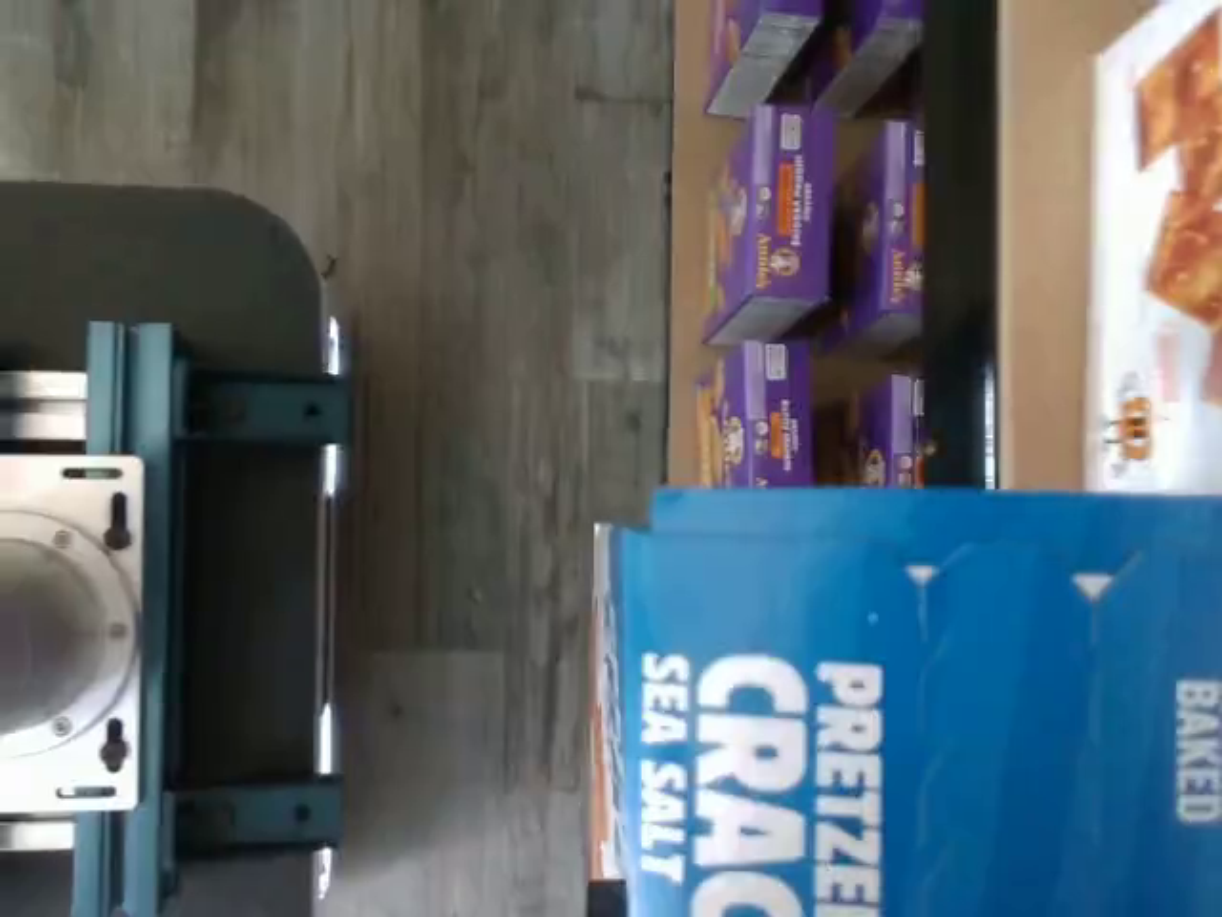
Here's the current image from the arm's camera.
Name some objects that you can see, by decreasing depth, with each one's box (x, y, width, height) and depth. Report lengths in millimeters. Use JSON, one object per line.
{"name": "purple cracker box", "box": [706, 0, 117, 118], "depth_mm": 880}
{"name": "purple cracker box", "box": [821, 122, 103, 233], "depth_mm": 833}
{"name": "purple cracker box", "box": [859, 374, 56, 113], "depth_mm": 824}
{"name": "purple cracker box", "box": [705, 105, 131, 239], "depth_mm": 817}
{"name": "purple cracker box", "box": [712, 342, 101, 145], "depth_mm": 807}

